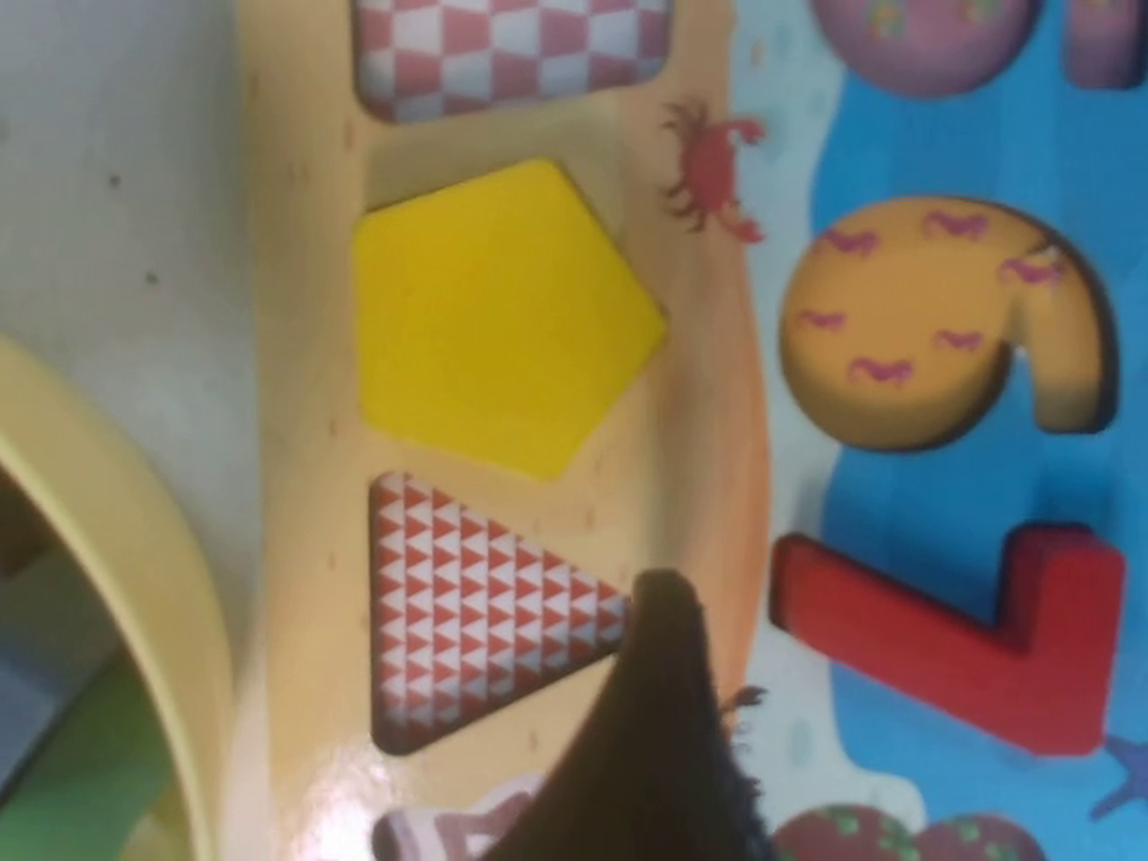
The estimated width of the yellow pentagon at pixel (x=508, y=323) is 3 cm.
The z-distance from the camera to the yellow pentagon at pixel (x=508, y=323) is 12 cm.
